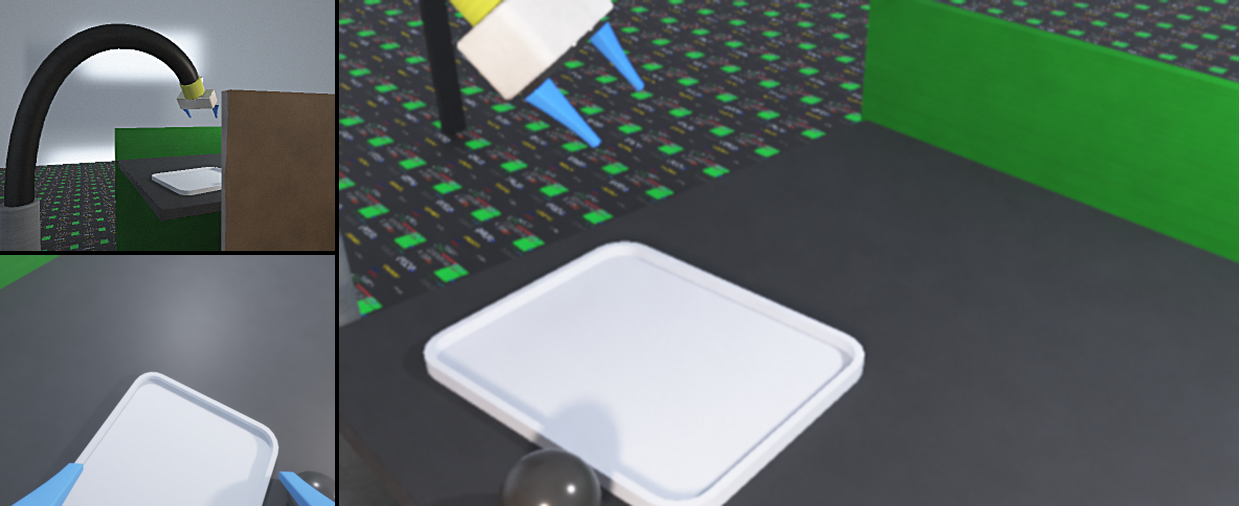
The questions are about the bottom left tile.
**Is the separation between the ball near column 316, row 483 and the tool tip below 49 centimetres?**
Yes.

